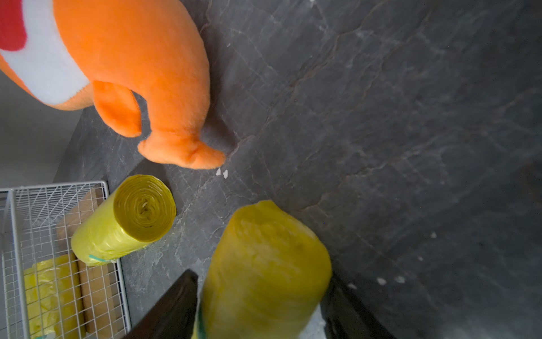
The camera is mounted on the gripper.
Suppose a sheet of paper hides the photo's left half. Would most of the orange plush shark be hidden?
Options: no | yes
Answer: yes
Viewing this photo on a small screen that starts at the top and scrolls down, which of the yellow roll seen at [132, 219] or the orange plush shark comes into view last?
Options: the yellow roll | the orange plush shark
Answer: the yellow roll
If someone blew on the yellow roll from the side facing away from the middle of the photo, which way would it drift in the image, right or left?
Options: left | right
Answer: right
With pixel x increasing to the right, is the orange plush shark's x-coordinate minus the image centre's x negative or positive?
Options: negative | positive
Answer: negative
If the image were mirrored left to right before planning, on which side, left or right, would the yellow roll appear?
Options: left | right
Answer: right
